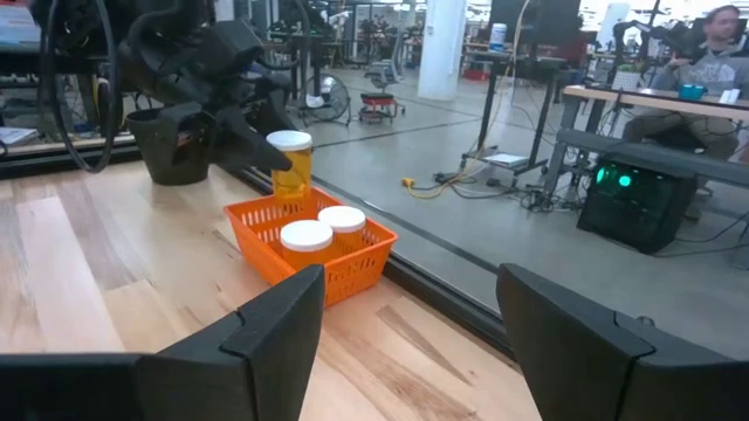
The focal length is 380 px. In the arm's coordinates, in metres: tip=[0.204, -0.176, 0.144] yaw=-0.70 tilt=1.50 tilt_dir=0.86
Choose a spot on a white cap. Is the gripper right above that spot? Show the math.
White cap: pixel (344, 218)
Spot straight below the gripper: below the picture
Error right in the picture: about -0.030 m
Error up in the picture: about 0.239 m
Picture right, in the arm's axes = (cos(yaw), sin(yaw)) = (cos(-0.70), sin(-0.70)) = (0.765, -0.644)
Picture up, in the arm's axes = (-sin(yaw), cos(yaw)) = (0.644, 0.765)
Move = error right * picture right + error up * picture up = -0.030 * (0.765, -0.644) + 0.239 * (0.644, 0.765) = (0.131, 0.202) m
New position = tip + move = (0.204, -0.176) + (0.131, 0.202) = (0.335, 0.026) m
Distance to move = sqrt(0.131^2 + 0.202^2) = 0.241 m
Lined up (within 0.02 m)? 0.241 >= 0.02, so no
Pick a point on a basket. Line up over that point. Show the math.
Basket: pixel (261, 215)
Spot straight below the gripper: below the picture
Error right in the picture: about -0.123 m
Error up in the picture: about 0.287 m
Picture right, in the arm's axes = (cos(yaw), sin(yaw)) = (cos(-0.70), sin(-0.70)) = (0.765, -0.644)
Picture up, in the arm's axes = (-sin(yaw), cos(yaw)) = (0.644, 0.765)
Move = error right * picture right + error up * picture up = -0.123 * (0.765, -0.644) + 0.287 * (0.644, 0.765) = (0.091, 0.299) m
New position = tip + move = (0.204, -0.176) + (0.091, 0.299) = (0.295, 0.123) m
Distance to move = sqrt(0.091^2 + 0.299^2) = 0.313 m
Already lined up (within 0.02 m)? 0.313 >= 0.02, so no
